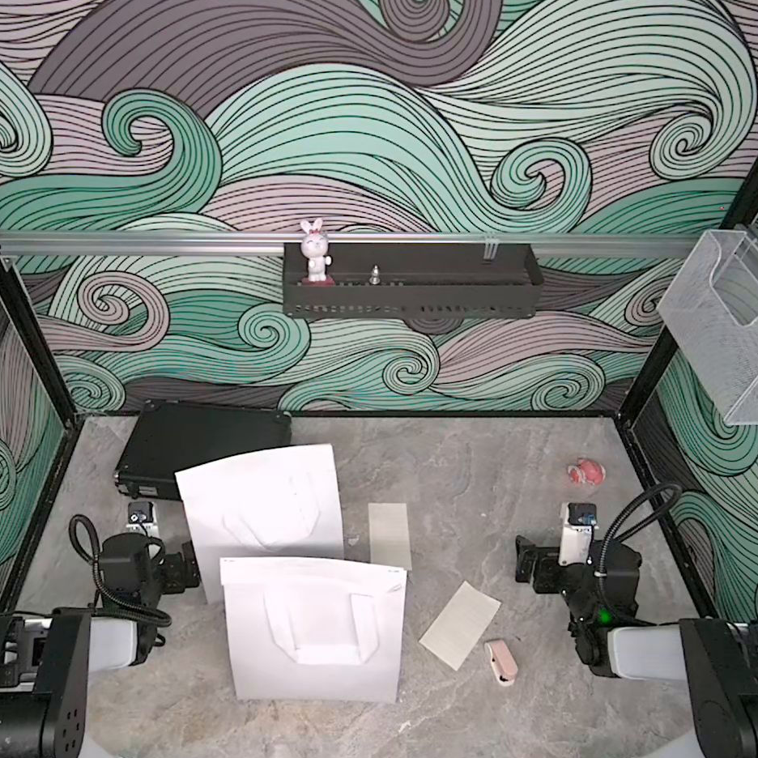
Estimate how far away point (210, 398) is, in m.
1.234
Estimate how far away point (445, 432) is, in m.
1.214
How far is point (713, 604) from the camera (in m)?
1.011
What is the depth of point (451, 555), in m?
1.020
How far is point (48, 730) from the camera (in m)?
0.453
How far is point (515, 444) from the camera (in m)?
1.196
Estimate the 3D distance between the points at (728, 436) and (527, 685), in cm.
54.1
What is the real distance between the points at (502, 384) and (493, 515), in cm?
30.8
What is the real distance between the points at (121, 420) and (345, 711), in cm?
74.6
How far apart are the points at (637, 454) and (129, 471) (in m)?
1.024
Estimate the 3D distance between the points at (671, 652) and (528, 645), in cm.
35.5
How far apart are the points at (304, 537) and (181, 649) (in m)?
0.262
